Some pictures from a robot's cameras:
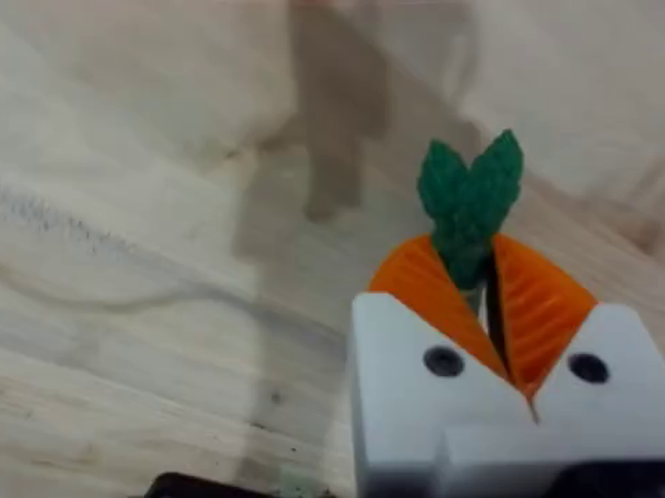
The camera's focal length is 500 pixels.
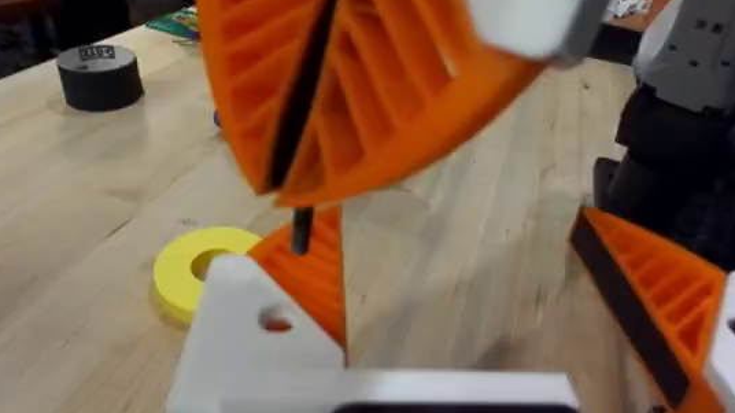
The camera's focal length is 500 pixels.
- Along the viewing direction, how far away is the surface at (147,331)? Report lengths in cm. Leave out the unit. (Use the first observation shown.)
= 26.6
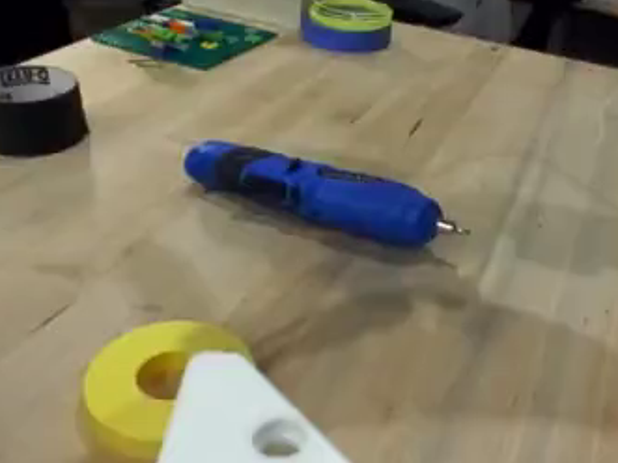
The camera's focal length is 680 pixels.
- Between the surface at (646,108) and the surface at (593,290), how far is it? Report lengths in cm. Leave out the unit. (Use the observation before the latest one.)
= 14.9
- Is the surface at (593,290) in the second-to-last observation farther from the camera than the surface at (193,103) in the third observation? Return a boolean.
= false
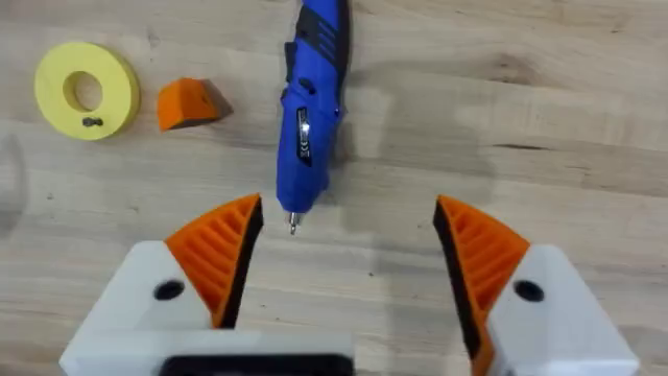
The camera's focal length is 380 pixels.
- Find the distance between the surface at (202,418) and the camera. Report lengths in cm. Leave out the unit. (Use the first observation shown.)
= 29.8
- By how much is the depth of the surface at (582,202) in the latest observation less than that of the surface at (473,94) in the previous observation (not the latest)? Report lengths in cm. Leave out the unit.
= 39.2
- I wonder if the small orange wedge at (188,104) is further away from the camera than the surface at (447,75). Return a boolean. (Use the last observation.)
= false
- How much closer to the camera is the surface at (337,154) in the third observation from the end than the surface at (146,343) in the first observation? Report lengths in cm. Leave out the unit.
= 15.3
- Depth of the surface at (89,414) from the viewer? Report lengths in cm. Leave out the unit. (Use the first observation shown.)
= 28.2
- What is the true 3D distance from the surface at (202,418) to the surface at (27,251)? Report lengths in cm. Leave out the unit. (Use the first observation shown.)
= 13.4
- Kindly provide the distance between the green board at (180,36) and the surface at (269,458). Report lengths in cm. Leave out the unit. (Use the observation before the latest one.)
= 79.1
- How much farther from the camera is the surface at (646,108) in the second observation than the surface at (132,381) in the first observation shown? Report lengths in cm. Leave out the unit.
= 12.1
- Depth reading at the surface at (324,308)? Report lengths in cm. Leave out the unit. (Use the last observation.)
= 40.9
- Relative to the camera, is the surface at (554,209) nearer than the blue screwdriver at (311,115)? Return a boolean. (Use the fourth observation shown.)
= false
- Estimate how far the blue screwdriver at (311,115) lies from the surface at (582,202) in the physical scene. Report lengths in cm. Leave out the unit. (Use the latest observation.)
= 28.5
